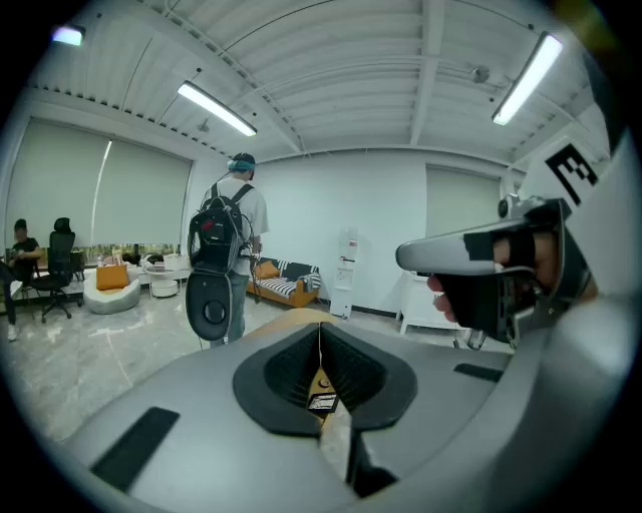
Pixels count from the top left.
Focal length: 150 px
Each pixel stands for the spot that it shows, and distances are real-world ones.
I'd like to know the distance between point (327, 272) and point (237, 144). No need to be exact. Say it as you would aloud.
Answer:
ten feet
Find the distance between point (348, 286) and the camera. No need to be exact. Say it as you would aloud.
Answer:
seven feet
Guess how far point (320, 317) is from the lens. No need to be exact. Say it as you would aloud.
Answer:
four feet
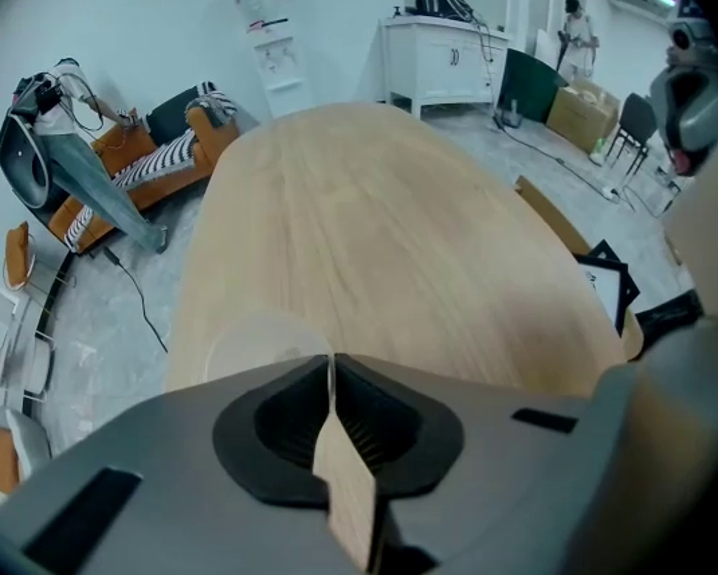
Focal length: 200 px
I'd like to know the distance between point (254, 172) and point (369, 273). No need to be exact. Say it as you would aloud.
Answer:
one foot
Find the distance between point (389, 171) and the camera. No need to be exact. Say it as you would aloud.
Answer:
one foot
Guess how far point (360, 90) is from the lens. No need to be exact. Say it as you would aloud.
Answer:
four feet
